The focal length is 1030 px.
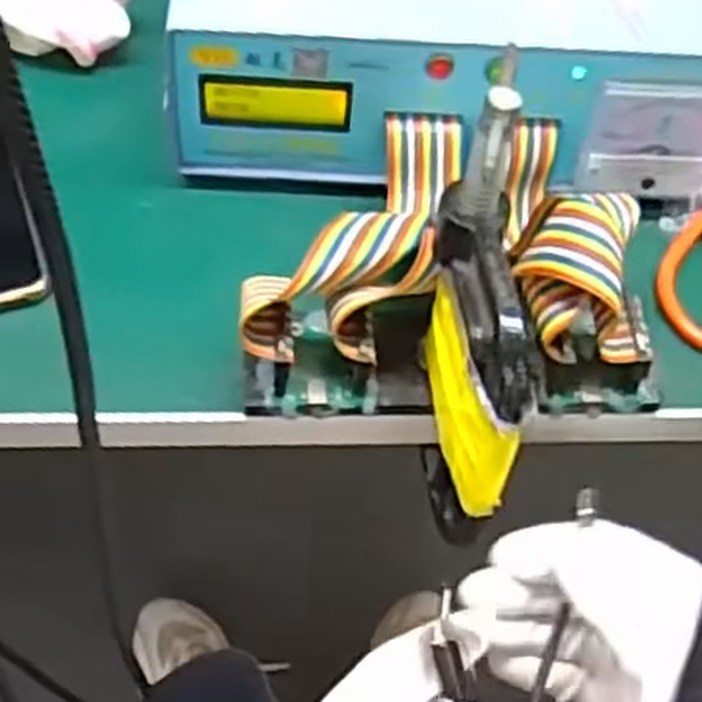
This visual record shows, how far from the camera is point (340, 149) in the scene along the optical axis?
466mm

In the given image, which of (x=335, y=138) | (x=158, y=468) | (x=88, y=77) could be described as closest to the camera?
(x=335, y=138)

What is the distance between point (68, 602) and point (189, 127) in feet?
2.543

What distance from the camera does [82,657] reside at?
1.093m

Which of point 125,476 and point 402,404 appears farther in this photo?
point 125,476

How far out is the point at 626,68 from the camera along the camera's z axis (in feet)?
1.430

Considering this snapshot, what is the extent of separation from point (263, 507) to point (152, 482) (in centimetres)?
12.2

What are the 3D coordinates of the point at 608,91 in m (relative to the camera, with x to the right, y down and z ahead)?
(0.109, -0.109, 0.442)

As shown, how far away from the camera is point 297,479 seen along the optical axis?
110.2cm

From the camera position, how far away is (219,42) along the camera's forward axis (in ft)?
1.394

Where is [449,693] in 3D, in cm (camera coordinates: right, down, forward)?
(3.4, 11.8, 35.0)

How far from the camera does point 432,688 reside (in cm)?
35.1

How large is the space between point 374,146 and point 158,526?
729 millimetres

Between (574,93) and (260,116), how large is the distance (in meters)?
0.136

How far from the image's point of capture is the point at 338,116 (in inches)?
17.92

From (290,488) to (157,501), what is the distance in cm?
14.4

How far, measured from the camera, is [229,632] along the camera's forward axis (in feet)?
3.598

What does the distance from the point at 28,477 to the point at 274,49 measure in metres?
0.774

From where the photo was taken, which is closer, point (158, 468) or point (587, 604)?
point (587, 604)

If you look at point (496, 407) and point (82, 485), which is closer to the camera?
point (496, 407)

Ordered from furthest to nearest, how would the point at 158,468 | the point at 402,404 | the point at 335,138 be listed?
the point at 158,468 → the point at 335,138 → the point at 402,404

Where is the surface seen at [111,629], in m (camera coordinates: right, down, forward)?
(-0.260, 0.303, 1.097)

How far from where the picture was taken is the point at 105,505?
110.1 cm
